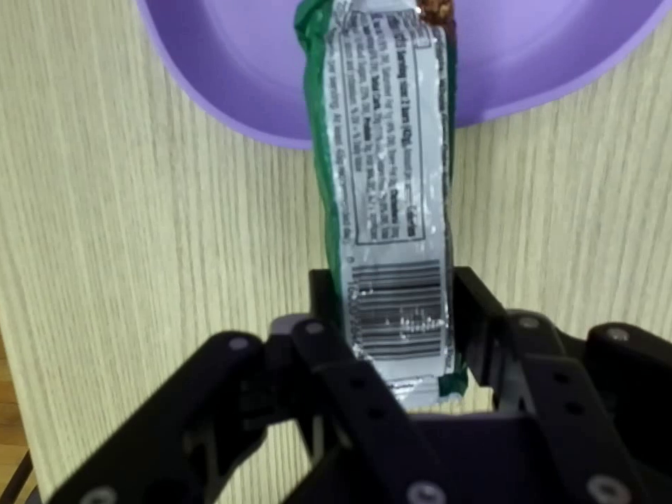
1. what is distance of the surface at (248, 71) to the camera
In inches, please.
approximately 8.0 inches
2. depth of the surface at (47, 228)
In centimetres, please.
approximately 23.0 centimetres
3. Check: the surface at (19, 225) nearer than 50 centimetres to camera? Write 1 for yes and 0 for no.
1
